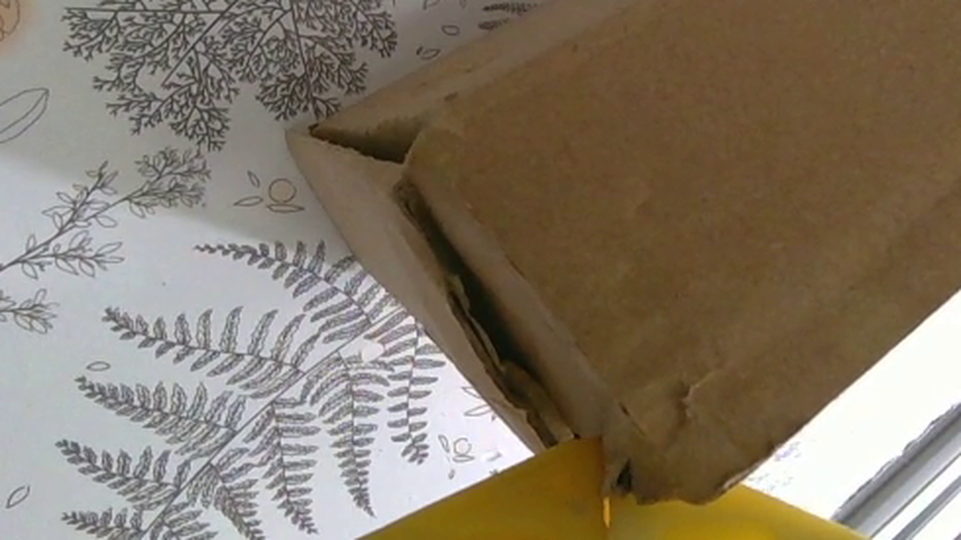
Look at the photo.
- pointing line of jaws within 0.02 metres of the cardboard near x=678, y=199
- no
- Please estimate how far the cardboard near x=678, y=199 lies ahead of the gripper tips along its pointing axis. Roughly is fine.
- 1 centimetre
